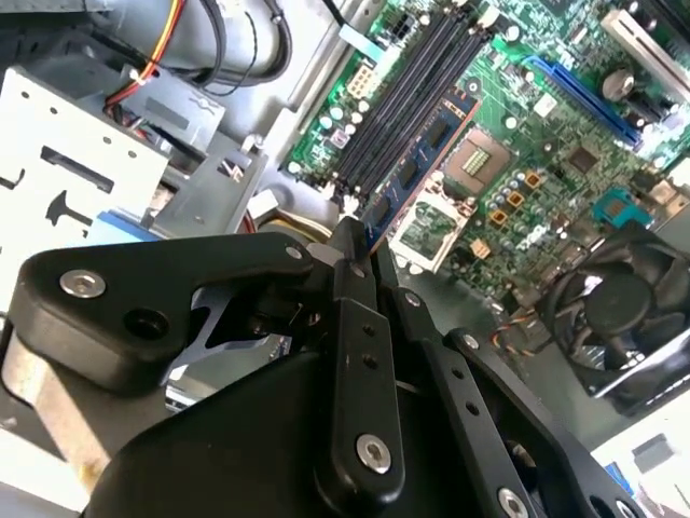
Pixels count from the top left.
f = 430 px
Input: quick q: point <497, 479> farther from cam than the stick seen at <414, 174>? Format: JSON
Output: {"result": false}
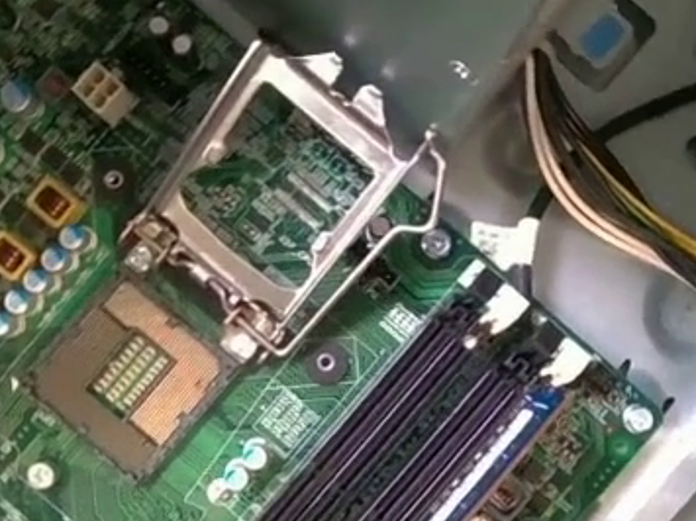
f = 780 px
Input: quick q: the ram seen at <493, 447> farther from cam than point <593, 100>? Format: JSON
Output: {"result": false}
